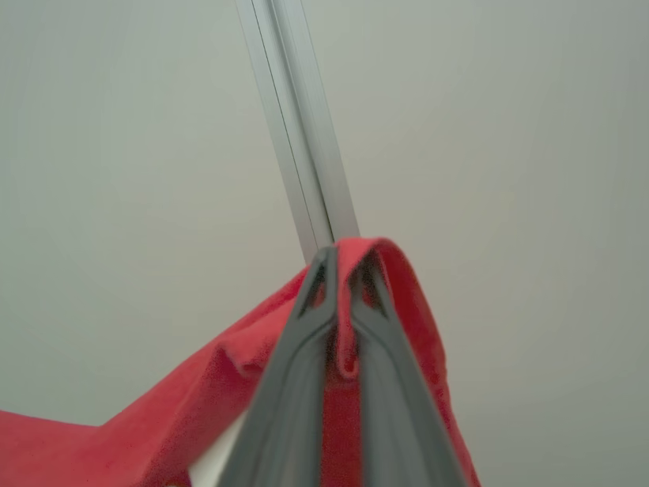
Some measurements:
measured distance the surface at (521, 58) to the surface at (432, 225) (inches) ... 7
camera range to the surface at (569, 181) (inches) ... 15
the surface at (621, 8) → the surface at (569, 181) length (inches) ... 7
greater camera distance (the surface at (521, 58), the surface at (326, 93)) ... surface at (326, 93)
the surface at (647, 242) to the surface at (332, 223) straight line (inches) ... 13
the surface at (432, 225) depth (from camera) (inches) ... 16
